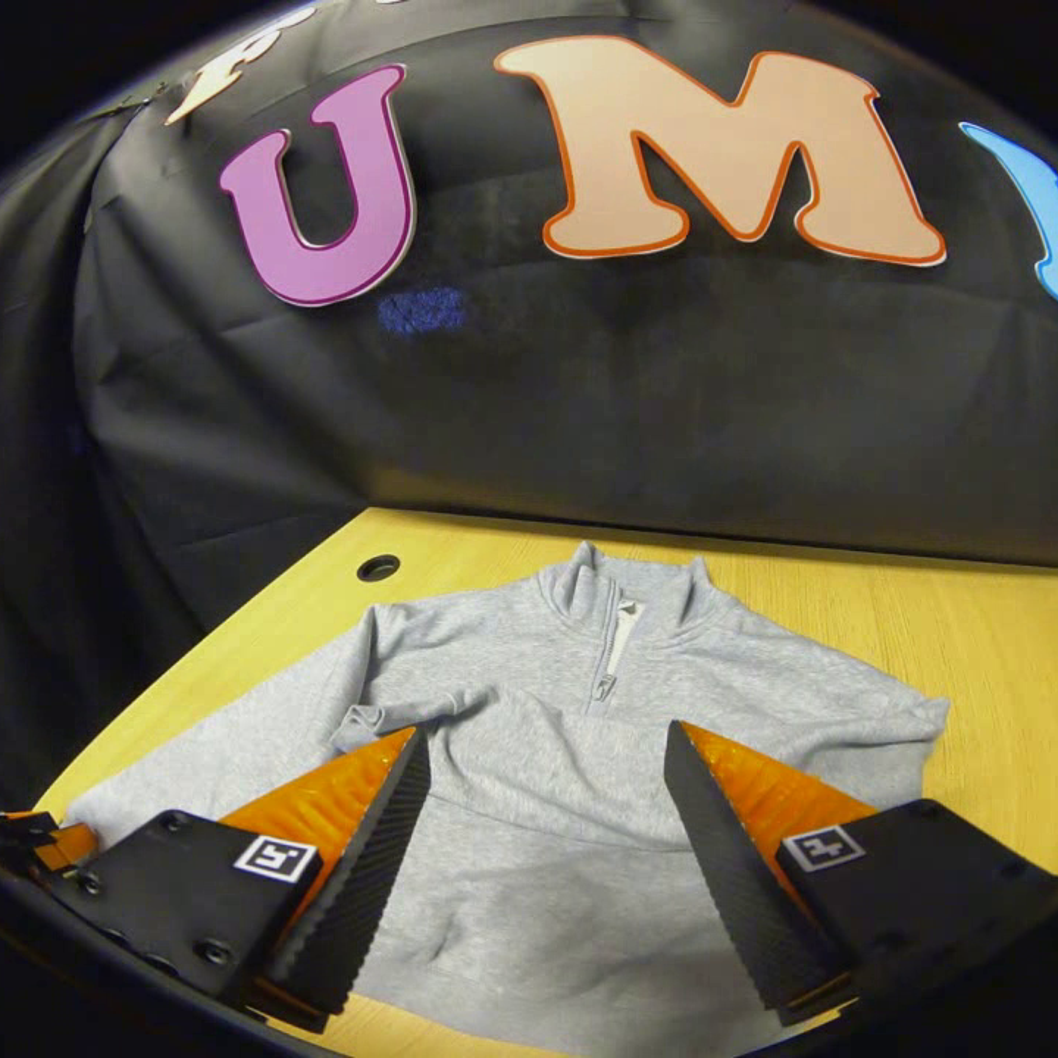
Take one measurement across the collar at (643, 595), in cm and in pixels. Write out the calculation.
Physical span ≈ 17.6 cm
Opposite edges: (540, 581), (724, 606)
Span in pixels = √((724 − 540)² + (606 − 581)²) = 186 px
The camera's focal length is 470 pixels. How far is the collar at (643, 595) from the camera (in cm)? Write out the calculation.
Distance = focal length × physical span / span in pixels = 470 × 17.6 / 186 = 44.5 cm
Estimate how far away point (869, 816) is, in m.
0.066
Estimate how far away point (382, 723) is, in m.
0.278
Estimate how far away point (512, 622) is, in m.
0.422
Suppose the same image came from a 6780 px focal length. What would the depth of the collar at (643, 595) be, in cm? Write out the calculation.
Distance = focal length × physical span / span in pixels = 6780 × 17.6 / 186 = 641.5 cm
